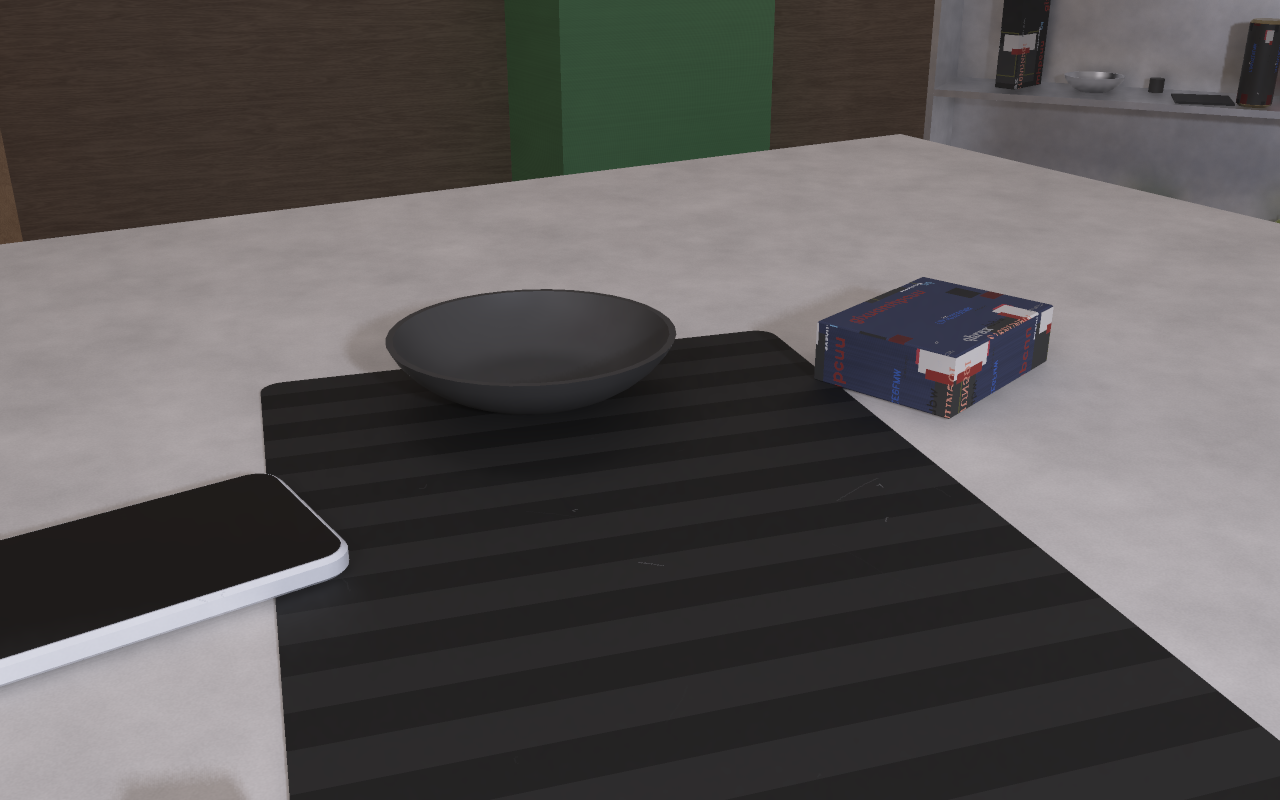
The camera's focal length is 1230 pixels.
The camera sees the bowl at 531,348 at a depth of 0.566m.
The Euclidean distance from the point at 831,783 to the bowl at 531,348 measures 0.308m.
The z-distance from the camera to the box at 933,345 is 0.503m.
